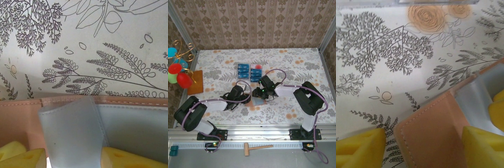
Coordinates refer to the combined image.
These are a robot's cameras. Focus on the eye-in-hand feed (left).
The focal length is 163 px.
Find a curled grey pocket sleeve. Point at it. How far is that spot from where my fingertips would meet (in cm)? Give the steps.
Where the fingertips would meet: at (74, 155), depth ≈ 9.3 cm
Curled grey pocket sleeve: at (70, 135), depth ≈ 9.1 cm
Ahead = object depth − fingertip depth = 9.1 − 9.3 = -0.2 cm
Right of the fingertips ≈ -0.2 cm
Down from the fingertips ≈ -1.2 cm
Distance = √(ahead² + right² + down²) = √((-0.2)² + (-0.2)² + (-1.2)²) = 1.2 cm
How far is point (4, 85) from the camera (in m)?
0.15
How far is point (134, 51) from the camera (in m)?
0.08
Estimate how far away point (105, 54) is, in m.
0.09
